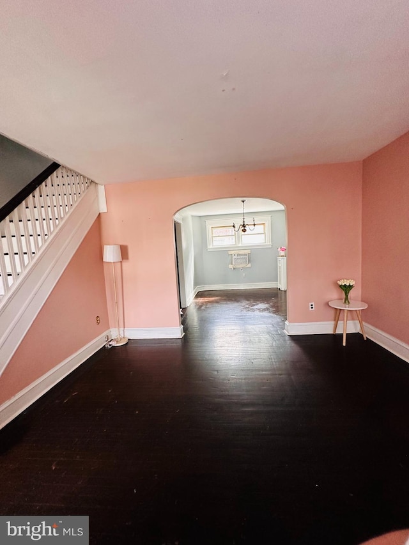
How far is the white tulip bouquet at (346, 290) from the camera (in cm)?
290.2
